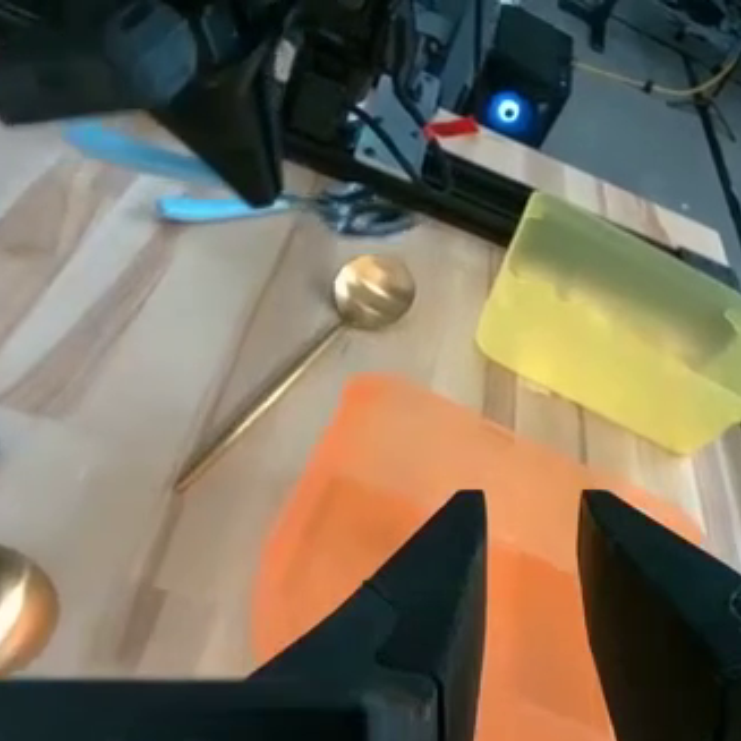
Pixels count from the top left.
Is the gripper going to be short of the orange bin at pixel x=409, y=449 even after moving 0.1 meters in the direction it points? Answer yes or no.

Yes

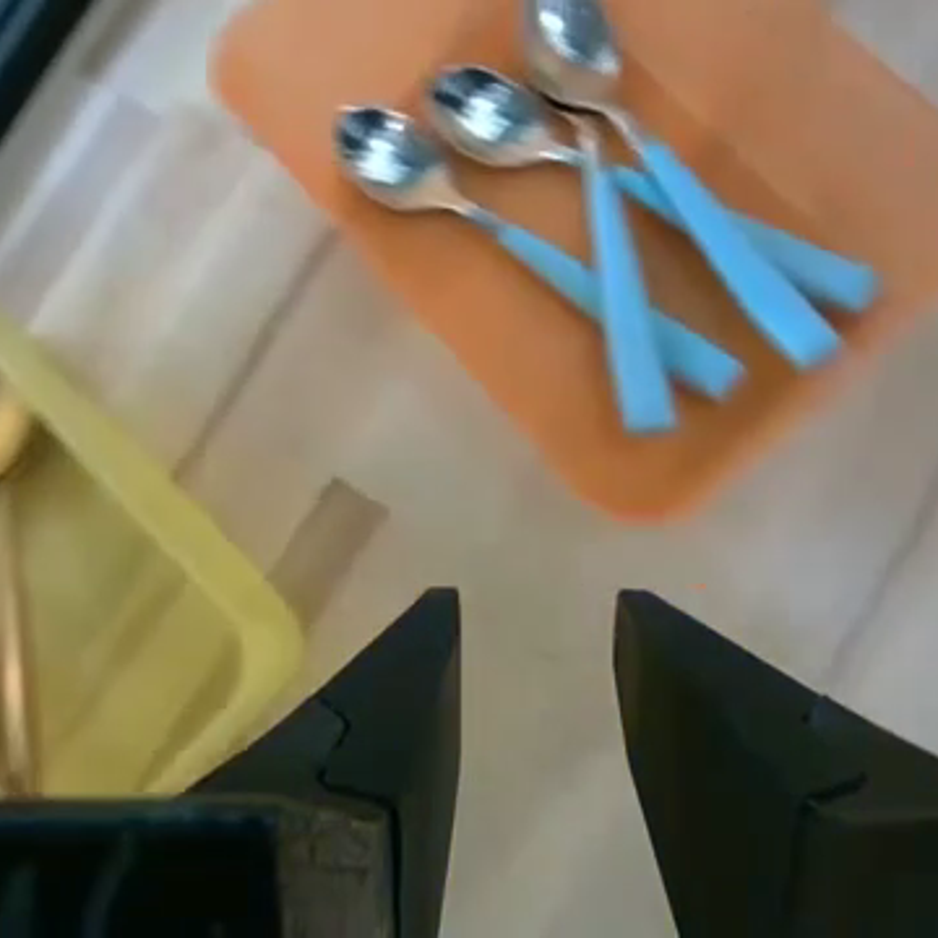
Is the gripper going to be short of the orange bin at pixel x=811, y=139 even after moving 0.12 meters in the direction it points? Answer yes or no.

Yes

